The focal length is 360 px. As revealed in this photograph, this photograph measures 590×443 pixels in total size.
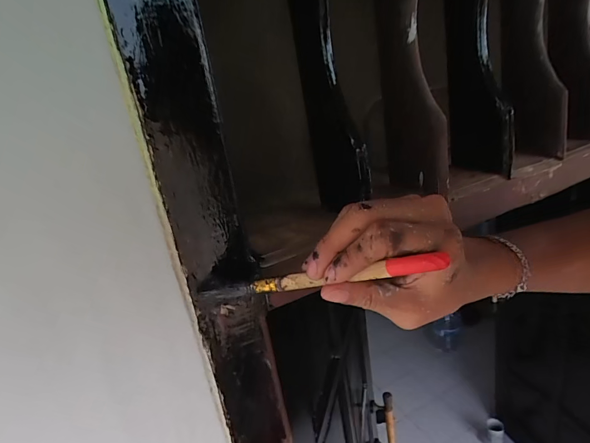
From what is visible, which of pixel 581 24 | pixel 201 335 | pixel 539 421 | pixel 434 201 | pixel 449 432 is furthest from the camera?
pixel 449 432

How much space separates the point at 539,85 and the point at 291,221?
1.325ft

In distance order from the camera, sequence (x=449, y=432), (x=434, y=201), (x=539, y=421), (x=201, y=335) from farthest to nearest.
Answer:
(x=449, y=432), (x=539, y=421), (x=201, y=335), (x=434, y=201)

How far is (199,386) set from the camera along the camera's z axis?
28.9 cm

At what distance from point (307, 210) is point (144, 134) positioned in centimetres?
20.6

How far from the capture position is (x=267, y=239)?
1.071ft

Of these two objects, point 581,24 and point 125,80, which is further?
point 581,24

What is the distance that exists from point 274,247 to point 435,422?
2450mm

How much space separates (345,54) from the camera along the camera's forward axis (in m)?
0.401

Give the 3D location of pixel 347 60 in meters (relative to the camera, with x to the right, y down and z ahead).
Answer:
(0.060, -0.185, 0.418)

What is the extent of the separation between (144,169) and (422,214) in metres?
0.177

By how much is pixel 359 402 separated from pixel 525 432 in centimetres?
123.1

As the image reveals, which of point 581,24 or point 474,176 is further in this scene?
point 581,24

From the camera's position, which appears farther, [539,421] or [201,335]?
[539,421]

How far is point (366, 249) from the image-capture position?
0.197 m

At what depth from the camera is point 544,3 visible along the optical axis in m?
0.394

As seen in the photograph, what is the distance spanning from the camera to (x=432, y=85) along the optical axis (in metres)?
0.475

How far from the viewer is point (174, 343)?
10.82 inches

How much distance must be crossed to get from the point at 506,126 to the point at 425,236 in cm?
26.8

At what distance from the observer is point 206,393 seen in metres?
0.293

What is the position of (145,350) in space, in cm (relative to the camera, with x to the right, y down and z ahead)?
(-11.1, 9.6, 27.0)

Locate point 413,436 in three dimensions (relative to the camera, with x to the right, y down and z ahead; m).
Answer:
(0.723, 1.311, 2.215)

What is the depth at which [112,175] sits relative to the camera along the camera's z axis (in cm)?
23.8
